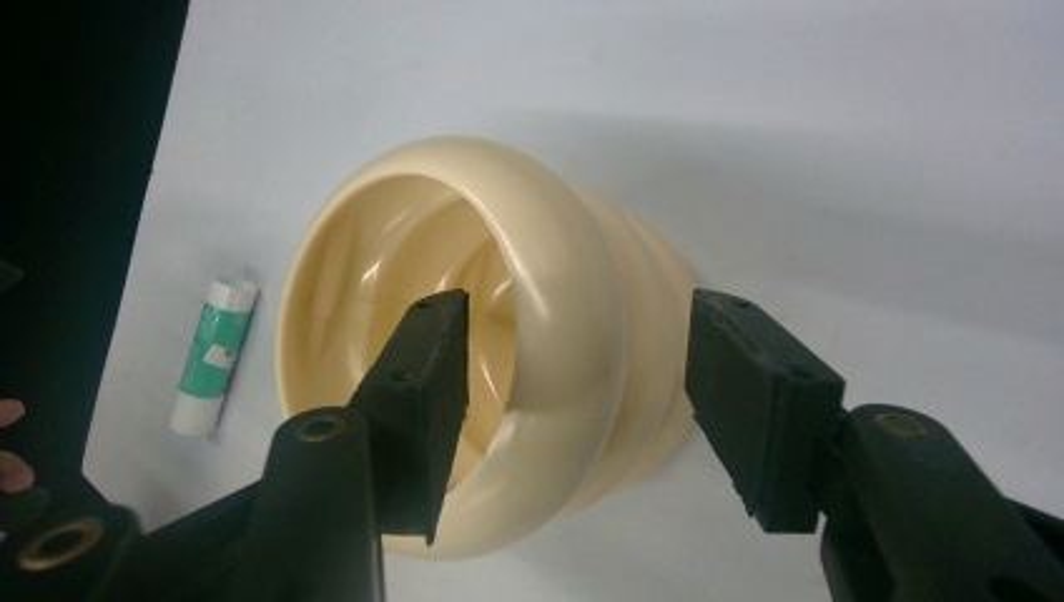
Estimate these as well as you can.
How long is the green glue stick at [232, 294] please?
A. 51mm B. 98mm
B
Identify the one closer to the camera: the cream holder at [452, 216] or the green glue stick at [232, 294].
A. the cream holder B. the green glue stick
A
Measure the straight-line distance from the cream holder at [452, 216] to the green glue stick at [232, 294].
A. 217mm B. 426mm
A
